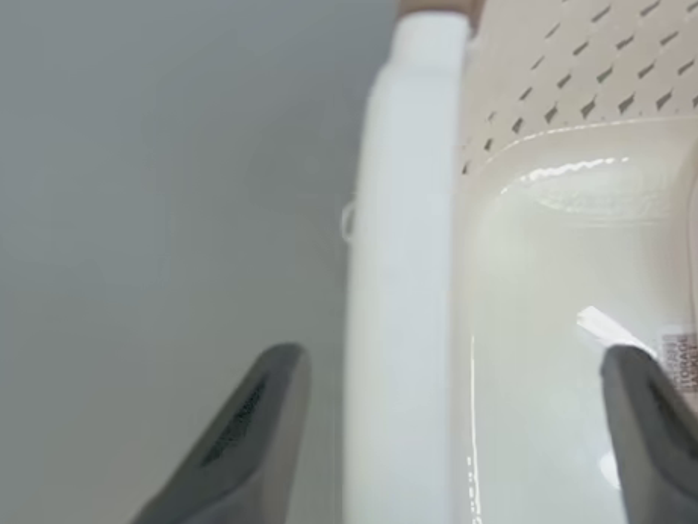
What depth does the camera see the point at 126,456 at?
The camera is 23.5 cm from the point at 126,456.

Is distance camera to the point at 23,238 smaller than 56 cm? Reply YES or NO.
YES

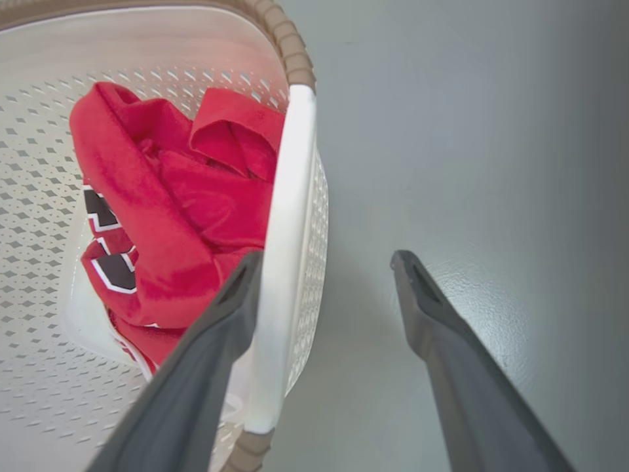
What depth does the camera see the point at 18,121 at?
The camera is 22.2 cm from the point at 18,121.

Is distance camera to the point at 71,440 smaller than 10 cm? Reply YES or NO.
NO

